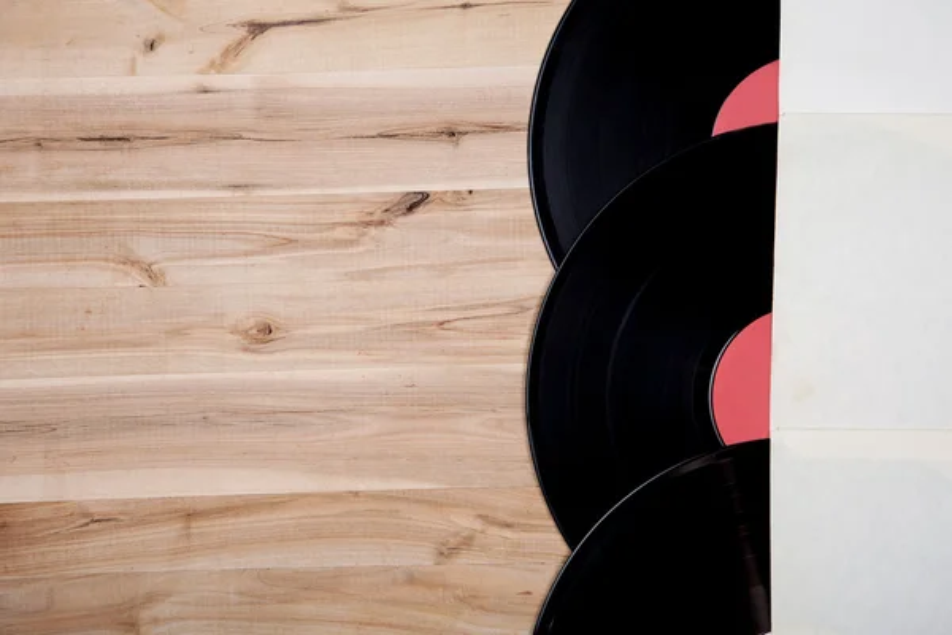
<question>From the camera, how far is the spot at (857,310)? Roughly is fine. Tell me briefly.</question>
<answer>The spot at (857,310) sits 21 inches from the camera.</answer>
<question>Let me check the distance from the spot at (295,343) to the vinyl record located at (651,326). Roughly is fine. Answer in a sentence.</question>
<answer>As the crow flies, the spot at (295,343) to the vinyl record located at (651,326) is 8 inches.</answer>
<question>how far is the spot at (724,521) from the spot at (484,362) in real life
Roughly is fine. Answer in a sentence.</question>
<answer>Taking depth into account, the spot at (484,362) and the spot at (724,521) are 6 inches apart.</answer>
<question>Tell me the distance between the camera and the vinyl record located at (651,326). Roughly is fine. Answer in a sentence.</question>
<answer>In camera coordinates, the vinyl record located at (651,326) has a depth of 22 inches.</answer>
